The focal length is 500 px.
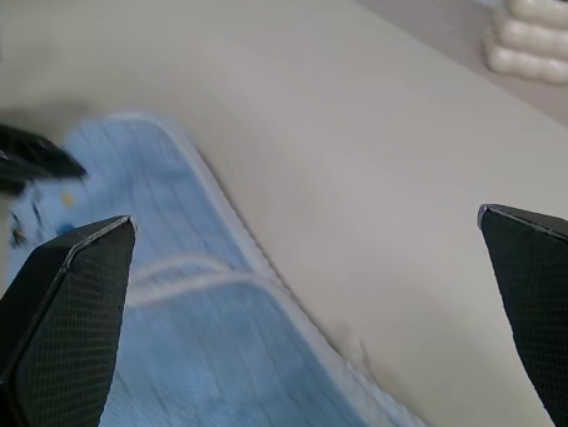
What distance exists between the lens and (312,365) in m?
0.22

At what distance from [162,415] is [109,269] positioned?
0.13 metres

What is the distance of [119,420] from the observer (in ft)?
0.63

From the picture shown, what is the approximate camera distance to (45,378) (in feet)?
0.20

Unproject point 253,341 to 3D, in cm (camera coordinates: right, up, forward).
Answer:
(-1.4, -5.7, 22.3)

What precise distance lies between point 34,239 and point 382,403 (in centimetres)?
18.9

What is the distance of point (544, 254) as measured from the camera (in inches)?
3.26

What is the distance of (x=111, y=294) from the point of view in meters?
0.09

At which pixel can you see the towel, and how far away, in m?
(229, 363), 0.213 m

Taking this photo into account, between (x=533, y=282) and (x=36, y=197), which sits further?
(x=36, y=197)

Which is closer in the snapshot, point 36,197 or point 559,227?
point 559,227

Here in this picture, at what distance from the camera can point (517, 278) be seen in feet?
0.30

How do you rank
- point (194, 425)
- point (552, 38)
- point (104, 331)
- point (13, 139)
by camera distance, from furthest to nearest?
point (552, 38)
point (13, 139)
point (194, 425)
point (104, 331)

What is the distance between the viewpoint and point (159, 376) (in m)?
0.20

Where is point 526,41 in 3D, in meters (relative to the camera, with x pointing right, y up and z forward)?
(0.243, 0.173, 0.503)

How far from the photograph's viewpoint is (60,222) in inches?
10.30

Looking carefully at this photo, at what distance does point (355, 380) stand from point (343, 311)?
0.125ft
